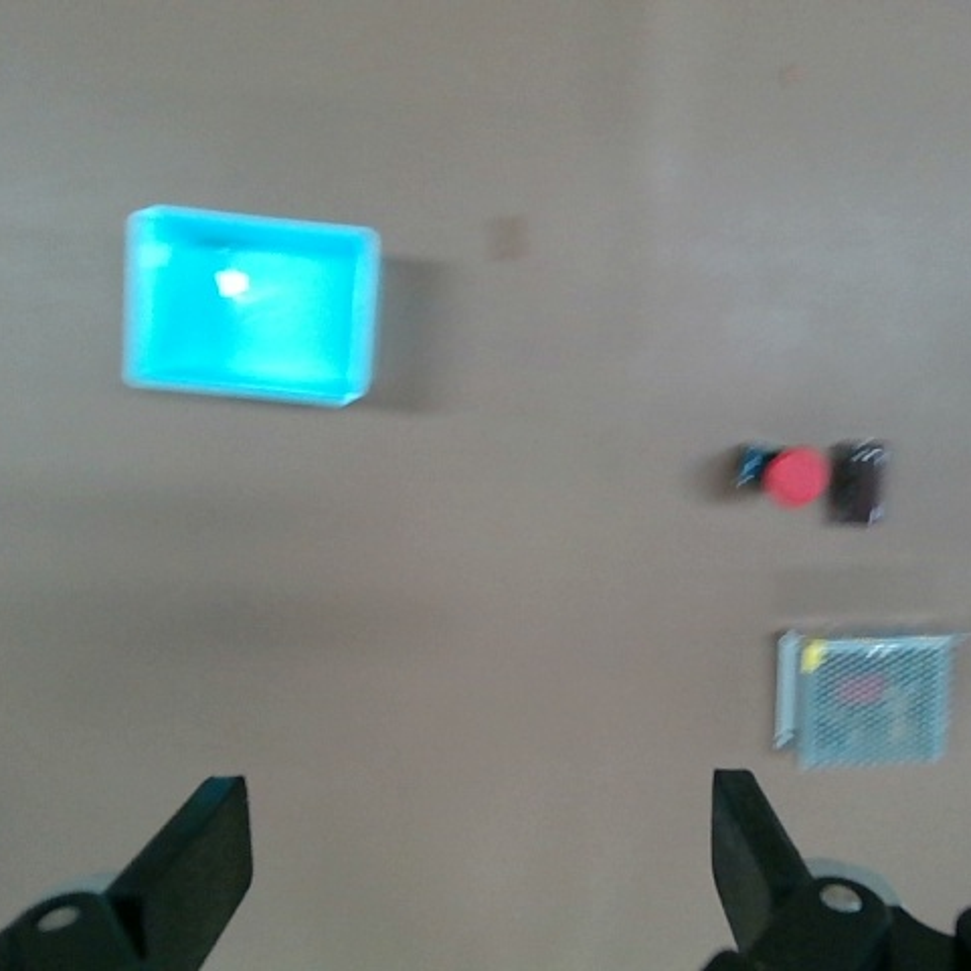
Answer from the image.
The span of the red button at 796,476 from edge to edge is 4.6 cm.
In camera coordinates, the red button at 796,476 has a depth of 55.7 cm.
